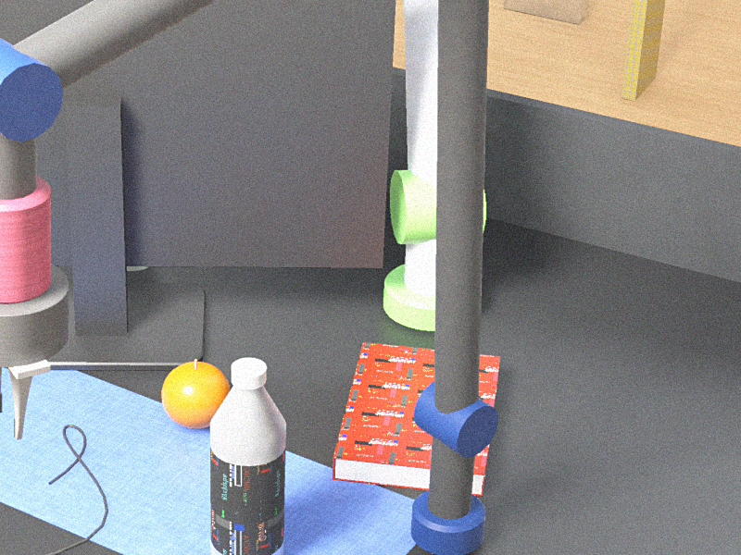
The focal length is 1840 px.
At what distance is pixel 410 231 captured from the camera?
6.466 ft

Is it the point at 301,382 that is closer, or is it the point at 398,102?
the point at 301,382

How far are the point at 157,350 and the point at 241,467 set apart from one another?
38.5 centimetres

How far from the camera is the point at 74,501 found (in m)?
1.74

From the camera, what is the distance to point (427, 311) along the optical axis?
79.22 inches

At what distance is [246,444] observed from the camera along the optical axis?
5.211 feet

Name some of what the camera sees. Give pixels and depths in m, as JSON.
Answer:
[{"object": "bottle", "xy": [247, 467], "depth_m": 1.599}]

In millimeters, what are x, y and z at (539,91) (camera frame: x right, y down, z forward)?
(424, -469, 4629)

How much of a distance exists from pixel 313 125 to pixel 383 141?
7.4 cm

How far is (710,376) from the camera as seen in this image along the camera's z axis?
1.98 m

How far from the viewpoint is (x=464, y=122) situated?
4.811 feet

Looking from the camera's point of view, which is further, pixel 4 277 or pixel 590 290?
pixel 590 290

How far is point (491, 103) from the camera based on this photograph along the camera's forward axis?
2.19 meters

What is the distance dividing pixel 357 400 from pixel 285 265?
7.68 inches

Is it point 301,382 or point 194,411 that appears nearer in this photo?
point 194,411

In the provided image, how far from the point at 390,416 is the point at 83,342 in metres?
0.35

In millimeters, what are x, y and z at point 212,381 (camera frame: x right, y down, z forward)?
(-156, 103, 1822)

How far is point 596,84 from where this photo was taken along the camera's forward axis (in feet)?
15.35
